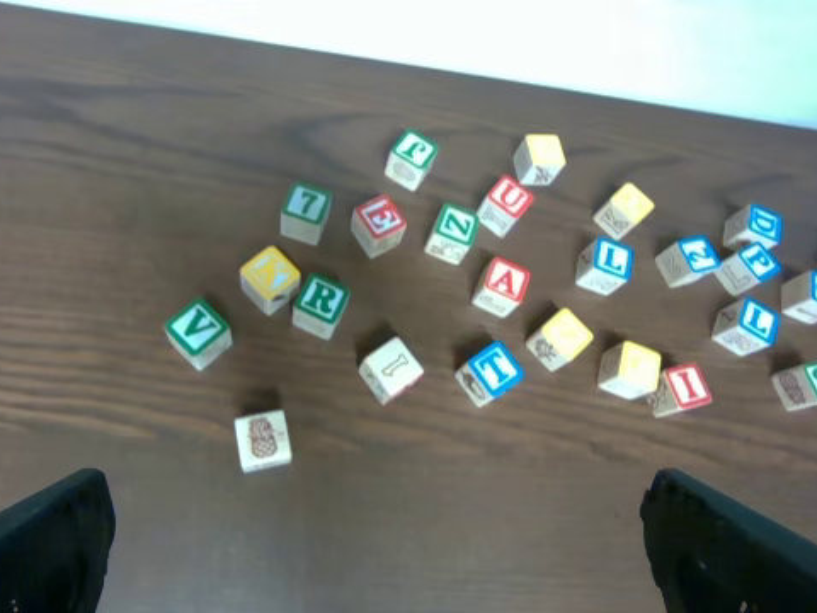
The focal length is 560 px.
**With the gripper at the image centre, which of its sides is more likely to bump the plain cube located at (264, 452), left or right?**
left

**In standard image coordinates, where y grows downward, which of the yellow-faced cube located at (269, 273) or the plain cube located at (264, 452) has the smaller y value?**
the yellow-faced cube

